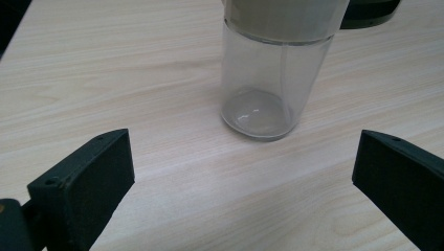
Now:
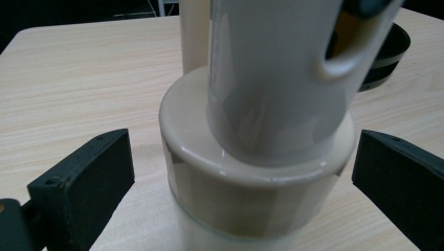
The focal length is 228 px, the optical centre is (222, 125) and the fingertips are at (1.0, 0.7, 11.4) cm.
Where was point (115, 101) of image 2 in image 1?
[146, 33]
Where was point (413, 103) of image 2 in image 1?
[411, 36]
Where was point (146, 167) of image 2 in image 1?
[181, 75]
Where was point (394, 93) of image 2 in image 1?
[394, 29]
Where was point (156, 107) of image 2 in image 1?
[184, 37]
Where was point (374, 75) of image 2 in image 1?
[376, 11]
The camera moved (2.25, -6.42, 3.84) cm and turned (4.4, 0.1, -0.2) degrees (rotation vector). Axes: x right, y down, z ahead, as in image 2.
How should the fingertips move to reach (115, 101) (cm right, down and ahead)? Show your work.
In image 1: (146, 33)
Lens distortion: small
Without the rotation = (146, 33) rotated by (-4.4, -0.1, 0.2) degrees = (148, 52)
Shift in y = 52 - 101 = -49 px
Pixels from centre = 52 - 125 = -73 px
Depth = (focal length × move down - pixels from centre × move ahead) / shift = (228 × (-6.42) - (-73) × 3.84) / (-49) = (-1463.76 - (-280.32)) / (-49) = -1183.44 / (-49) = 24.2 cm
Right of the camera = (x - centre x) × depth / focal length = (115 - 222) × 24.2 / 228 = -11.4 cm
Down from the camera = (y - centre y) × depth / focal length = (101 - 125) × 24.2 / 228 = -2.5 cm
Offset = (right, down, depth) - fingertips = (-11.4, -2.5, 24.2) - (1.0, 0.7, 11.4) = (-12.4, -3.2, 12.8) cm
Between the fingers? no
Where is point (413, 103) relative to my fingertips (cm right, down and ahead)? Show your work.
In image 1: (411, 36)
Lens distortion: small
Without the rotation = (411, 36) rotated by (-4.4, -0.1, 0.2) degrees = (406, 56)
Shift in y = 56 - 103 = -47 px
Pixels from centre = 56 - 125 = -69 px
Depth = (focal length × move down - pixels from centre × move ahead) / shift = (228 × (-6.42) - (-69) × 3.84) / (-47) = (-1463.76 - (-264.96)) / (-47) = -1198.8 / (-47) = 25.5 cm
Right of the camera ≈ 21.6 cm
Down from the camera ≈ -2.6 cm
Offset = (right, down, depth) - fingertips = (21.6, -2.6, 25.5) - (1.0, 0.7, 11.4) = (20.6, -3.3, 14.1) cm
Between the fingers? no
